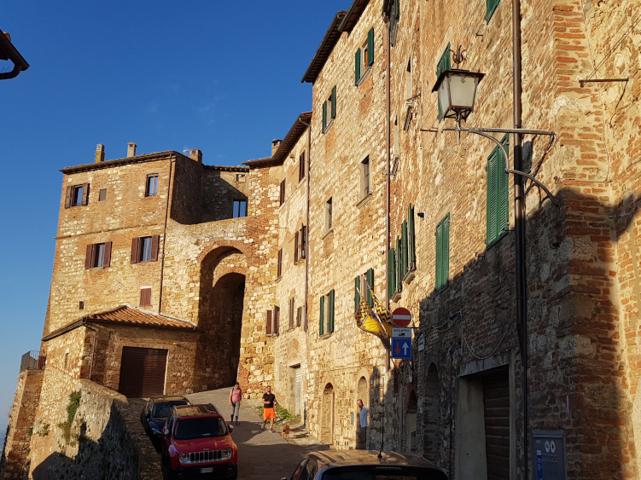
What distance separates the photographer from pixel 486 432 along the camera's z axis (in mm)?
9715

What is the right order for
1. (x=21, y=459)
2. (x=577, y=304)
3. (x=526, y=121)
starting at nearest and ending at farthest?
(x=577, y=304), (x=526, y=121), (x=21, y=459)

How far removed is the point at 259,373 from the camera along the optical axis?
94.4ft

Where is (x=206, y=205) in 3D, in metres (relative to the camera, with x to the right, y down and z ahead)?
(-6.04, -1.87, 36.10)

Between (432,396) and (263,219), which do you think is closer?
(432,396)

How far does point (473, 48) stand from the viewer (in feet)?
33.6

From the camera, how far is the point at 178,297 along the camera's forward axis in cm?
3124

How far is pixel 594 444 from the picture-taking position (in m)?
6.08

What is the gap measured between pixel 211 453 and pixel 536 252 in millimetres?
9235

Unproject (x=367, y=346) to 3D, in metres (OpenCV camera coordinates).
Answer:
(1.22, 2.77, 17.47)

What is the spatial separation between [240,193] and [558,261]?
30.7 m

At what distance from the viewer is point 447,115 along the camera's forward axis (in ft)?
28.2

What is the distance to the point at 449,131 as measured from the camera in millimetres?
11650

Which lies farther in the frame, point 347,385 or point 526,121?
point 347,385

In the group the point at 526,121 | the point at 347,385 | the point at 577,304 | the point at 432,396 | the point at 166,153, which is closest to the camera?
the point at 577,304

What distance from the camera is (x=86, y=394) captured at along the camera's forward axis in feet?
74.0

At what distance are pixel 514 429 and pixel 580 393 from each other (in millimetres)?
1783

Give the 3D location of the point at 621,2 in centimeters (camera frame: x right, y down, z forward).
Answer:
(295, -234, 653)

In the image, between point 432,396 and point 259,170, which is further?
point 259,170

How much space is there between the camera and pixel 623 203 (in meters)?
6.42

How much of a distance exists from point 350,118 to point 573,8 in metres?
14.4

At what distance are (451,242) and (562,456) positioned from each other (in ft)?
17.1

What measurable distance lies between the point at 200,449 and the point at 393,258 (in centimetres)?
629
